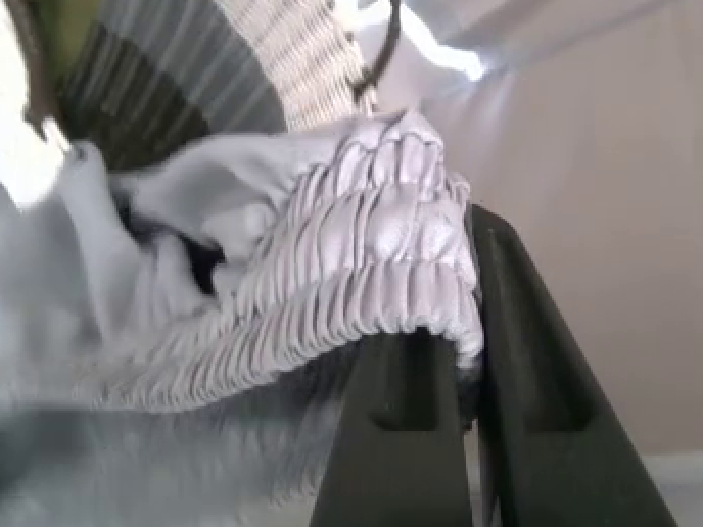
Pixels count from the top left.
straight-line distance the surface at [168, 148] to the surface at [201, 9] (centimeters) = 22.6
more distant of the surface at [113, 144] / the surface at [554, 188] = surface at [554, 188]
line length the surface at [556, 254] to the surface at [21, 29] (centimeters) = 90.2
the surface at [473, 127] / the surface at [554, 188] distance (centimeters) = 26.9
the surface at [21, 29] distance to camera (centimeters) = 45.9
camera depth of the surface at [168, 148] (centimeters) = 93.5
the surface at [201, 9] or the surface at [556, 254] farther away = surface at [556, 254]
